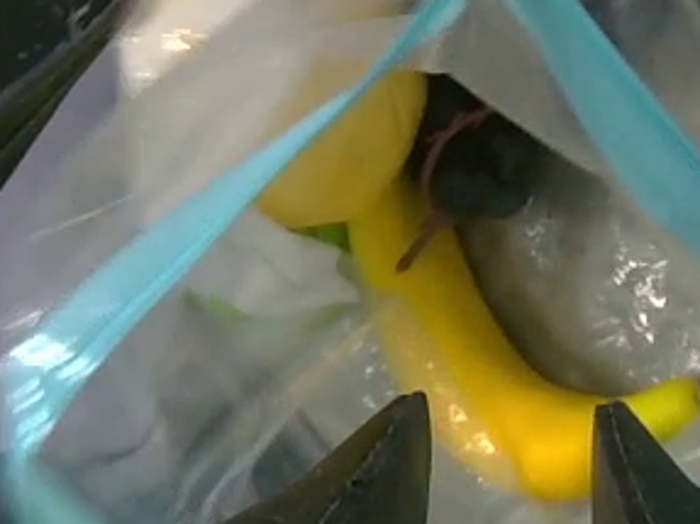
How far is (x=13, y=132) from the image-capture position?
25.6 cm

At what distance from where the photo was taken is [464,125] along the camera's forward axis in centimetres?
27.1

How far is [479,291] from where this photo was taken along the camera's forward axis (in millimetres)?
323

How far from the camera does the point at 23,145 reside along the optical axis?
10.41 inches

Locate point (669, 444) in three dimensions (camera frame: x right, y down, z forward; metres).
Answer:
(0.085, 0.049, 0.244)

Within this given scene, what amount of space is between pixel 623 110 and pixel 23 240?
1.857 feet

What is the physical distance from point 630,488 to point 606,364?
0.178 m

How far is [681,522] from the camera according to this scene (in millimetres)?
90

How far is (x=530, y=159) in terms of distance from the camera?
289 millimetres

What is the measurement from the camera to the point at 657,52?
24.7 centimetres

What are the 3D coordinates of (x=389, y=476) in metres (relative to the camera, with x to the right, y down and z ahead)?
(0.005, 0.027, 0.119)

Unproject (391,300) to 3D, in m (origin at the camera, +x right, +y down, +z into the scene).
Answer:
(0.013, 0.012, 0.299)

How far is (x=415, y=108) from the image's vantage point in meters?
0.264

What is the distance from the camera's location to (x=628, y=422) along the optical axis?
127 millimetres
